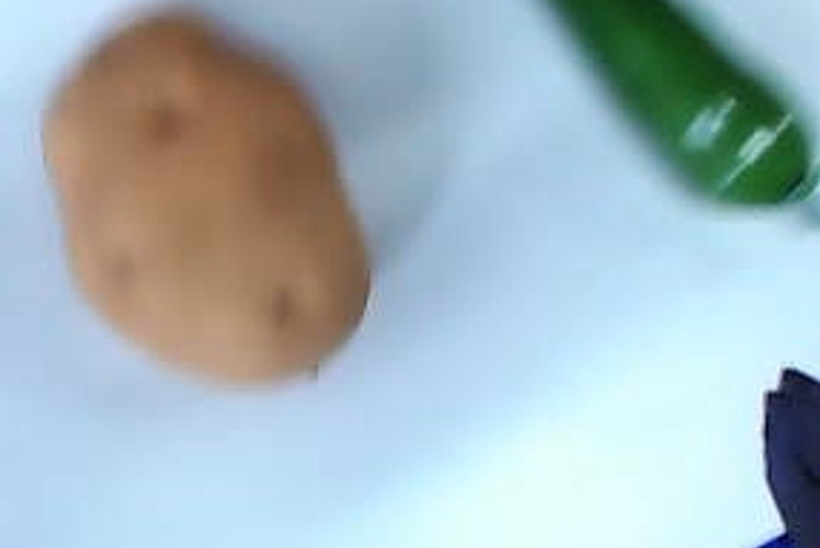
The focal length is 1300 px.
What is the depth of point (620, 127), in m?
0.335
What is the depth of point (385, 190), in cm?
33.6
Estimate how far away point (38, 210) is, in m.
0.340
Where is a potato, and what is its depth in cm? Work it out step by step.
Location: (213, 239)
Edge pixels: (68, 251), (335, 155)
Span in pixels = √((335 - 68)² + (251 - 155)²) = 284 px
Physical span ≈ 6.1 cm
Distance from the camera = focal length × physical span / span in pixels = 1300 × 6.1 / 284 = 27.9 cm
